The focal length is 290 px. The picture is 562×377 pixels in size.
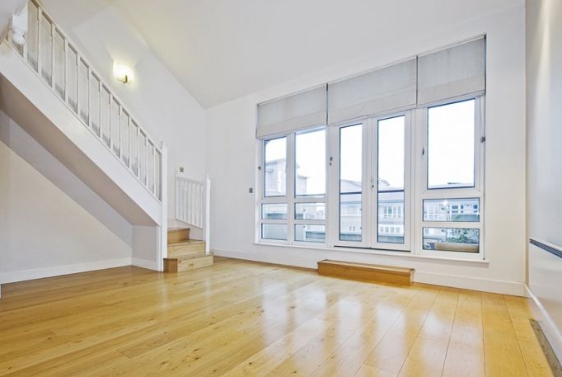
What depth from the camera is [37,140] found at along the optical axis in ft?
12.2

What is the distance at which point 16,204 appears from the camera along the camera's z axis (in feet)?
11.8

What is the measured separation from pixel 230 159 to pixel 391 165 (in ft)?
9.66

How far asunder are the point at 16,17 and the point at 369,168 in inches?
152

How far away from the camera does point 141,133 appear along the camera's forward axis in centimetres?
463

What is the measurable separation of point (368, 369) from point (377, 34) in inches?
148

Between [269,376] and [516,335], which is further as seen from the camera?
[516,335]

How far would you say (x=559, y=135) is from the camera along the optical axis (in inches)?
77.0

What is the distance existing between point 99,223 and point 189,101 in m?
2.82

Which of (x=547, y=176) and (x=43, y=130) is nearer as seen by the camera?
(x=547, y=176)

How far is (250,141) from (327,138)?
153 cm

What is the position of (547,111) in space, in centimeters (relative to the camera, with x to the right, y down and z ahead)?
(197, -57, 222)

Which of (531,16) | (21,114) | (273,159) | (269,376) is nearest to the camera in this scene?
(269,376)

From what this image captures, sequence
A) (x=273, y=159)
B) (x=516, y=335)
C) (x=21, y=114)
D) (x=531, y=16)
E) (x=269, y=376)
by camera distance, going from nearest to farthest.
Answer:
(x=269, y=376)
(x=516, y=335)
(x=531, y=16)
(x=21, y=114)
(x=273, y=159)

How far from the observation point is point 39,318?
2.35m

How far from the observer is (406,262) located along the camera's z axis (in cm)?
370

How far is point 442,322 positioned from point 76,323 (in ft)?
9.44

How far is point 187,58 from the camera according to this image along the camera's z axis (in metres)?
5.13

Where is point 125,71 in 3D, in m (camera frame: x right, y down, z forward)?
(-2.57, -1.93, 4.82)

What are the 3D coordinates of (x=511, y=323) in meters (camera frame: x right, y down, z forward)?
(1.81, 1.06, 2.34)

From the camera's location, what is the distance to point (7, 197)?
3522 mm

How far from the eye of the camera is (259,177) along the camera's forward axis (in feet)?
17.3

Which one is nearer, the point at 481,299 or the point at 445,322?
the point at 445,322
